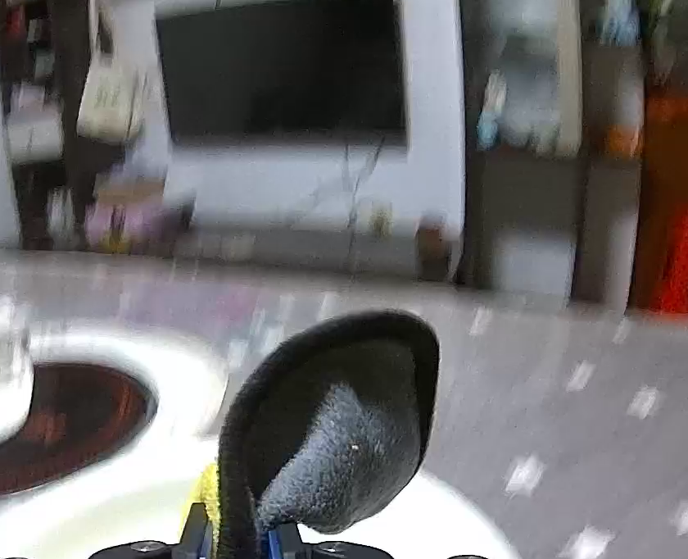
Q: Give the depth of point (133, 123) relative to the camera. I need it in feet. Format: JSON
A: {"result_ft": 8.6}
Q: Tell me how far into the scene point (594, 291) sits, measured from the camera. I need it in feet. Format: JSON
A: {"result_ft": 7.2}
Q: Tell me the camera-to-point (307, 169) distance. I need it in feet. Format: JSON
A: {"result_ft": 8.3}
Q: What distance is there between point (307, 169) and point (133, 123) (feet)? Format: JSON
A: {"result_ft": 2.7}
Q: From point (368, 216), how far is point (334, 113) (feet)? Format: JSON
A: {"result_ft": 1.4}
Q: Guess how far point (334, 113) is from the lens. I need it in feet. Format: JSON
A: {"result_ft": 7.8}
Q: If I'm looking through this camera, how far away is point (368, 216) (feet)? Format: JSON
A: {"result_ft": 8.2}
